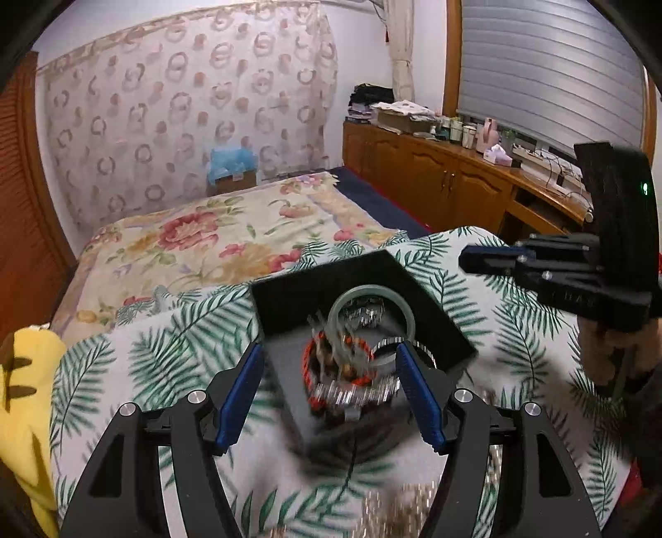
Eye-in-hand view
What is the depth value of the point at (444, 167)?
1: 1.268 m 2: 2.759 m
1
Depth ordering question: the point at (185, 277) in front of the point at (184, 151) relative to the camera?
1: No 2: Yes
2
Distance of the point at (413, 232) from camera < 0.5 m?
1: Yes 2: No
2
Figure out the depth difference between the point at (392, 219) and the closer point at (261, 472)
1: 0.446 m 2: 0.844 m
2
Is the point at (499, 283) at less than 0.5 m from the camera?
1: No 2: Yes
2
